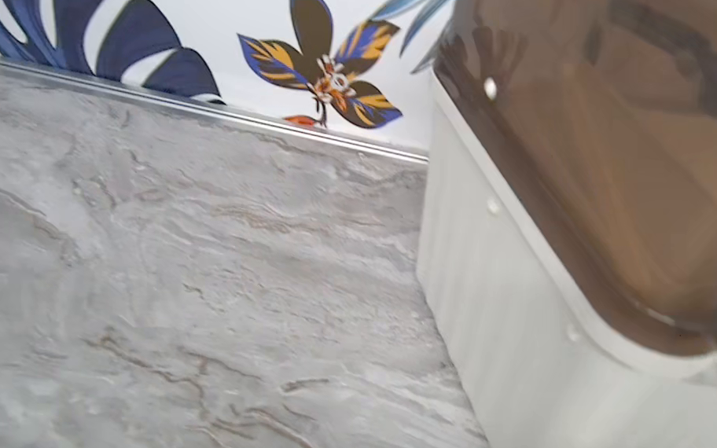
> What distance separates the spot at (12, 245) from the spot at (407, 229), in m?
0.232 metres or so.
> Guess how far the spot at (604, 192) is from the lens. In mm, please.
Somewhere near 155 millimetres.
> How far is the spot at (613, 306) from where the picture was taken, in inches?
It's roughly 5.7 inches from the lens.
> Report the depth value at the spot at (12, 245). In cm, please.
I'd estimate 34.6 centimetres.
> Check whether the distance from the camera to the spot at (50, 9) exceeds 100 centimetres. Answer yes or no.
No.
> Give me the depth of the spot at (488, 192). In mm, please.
Approximately 218 millimetres.
